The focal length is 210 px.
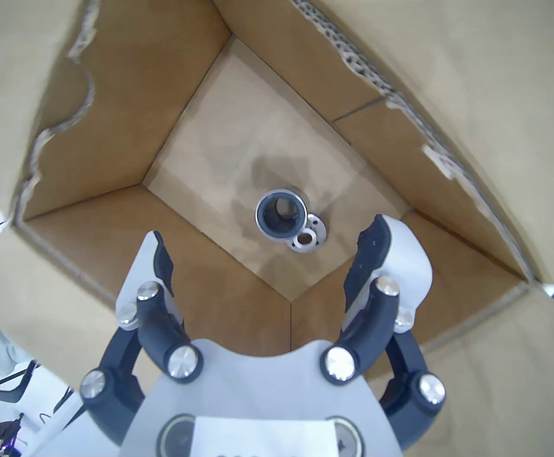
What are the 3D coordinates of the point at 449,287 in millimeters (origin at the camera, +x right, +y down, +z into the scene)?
(143, 52, 154)

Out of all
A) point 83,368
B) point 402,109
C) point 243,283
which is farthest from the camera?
point 243,283

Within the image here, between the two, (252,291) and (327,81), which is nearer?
(327,81)

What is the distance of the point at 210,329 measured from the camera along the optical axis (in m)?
0.20

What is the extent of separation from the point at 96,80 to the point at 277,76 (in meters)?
0.17

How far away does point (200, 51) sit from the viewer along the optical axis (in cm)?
18.9

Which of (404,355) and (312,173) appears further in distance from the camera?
(312,173)

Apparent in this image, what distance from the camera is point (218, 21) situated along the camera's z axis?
177 mm

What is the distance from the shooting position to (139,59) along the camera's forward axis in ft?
0.46

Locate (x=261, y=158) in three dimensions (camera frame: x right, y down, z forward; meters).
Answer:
(-0.010, -0.077, 0.252)

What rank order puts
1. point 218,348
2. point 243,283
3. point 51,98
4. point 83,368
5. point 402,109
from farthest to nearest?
1. point 243,283
2. point 83,368
3. point 51,98
4. point 402,109
5. point 218,348

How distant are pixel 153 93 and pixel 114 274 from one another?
6.51 inches

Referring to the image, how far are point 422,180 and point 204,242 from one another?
0.841 ft

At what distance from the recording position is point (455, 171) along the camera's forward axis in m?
0.10

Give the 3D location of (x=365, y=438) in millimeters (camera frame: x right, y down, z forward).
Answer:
(23, 52, 45)

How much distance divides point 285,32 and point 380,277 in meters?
0.14

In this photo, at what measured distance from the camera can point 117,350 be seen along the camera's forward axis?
0.237ft

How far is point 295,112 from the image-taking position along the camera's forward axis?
0.23 meters

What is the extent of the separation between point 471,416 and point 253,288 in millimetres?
241

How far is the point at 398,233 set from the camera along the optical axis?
0.09m

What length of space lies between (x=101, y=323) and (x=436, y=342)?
0.26 metres

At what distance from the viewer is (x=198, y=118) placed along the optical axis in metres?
0.24

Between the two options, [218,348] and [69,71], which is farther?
[69,71]
